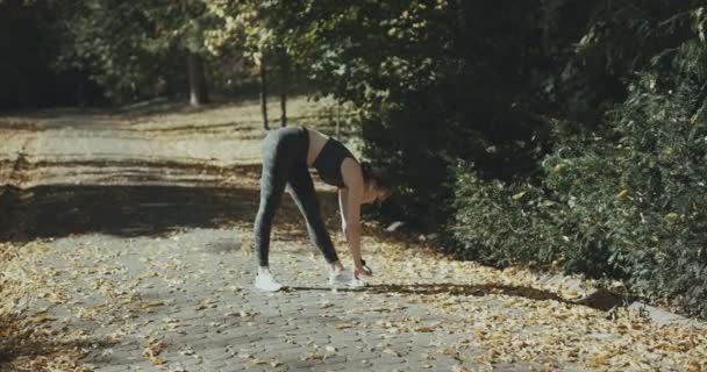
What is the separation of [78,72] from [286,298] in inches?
2207

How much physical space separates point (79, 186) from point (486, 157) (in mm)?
8959

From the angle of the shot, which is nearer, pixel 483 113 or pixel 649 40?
pixel 649 40

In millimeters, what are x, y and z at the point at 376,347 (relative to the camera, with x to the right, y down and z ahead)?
(159, 1129, 6109)

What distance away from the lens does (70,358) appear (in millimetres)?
5969

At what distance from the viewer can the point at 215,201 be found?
1512 cm

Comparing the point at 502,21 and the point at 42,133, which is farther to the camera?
the point at 42,133

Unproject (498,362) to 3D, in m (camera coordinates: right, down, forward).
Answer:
(0.96, 1.17, 5.78)

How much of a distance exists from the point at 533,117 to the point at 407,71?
269 centimetres

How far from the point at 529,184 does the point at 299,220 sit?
4716 mm

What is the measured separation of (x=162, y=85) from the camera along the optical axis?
57.1 metres

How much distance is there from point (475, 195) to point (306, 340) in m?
4.24

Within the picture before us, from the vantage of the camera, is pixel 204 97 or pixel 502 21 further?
pixel 204 97

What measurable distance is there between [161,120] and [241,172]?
66.4 ft

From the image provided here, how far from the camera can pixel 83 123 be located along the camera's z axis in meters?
38.8

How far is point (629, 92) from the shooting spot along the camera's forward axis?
28.8 ft

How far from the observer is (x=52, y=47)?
179 ft

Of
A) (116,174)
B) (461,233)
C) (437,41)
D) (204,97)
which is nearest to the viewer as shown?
(461,233)

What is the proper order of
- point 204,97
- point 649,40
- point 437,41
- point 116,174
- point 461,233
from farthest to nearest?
point 204,97 → point 116,174 → point 437,41 → point 461,233 → point 649,40

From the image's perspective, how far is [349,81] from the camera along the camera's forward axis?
43.8ft

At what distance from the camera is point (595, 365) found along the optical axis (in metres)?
5.73

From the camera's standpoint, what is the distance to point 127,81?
4975cm

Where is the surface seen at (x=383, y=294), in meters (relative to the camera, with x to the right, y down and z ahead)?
(0.27, 0.98, 7.84)
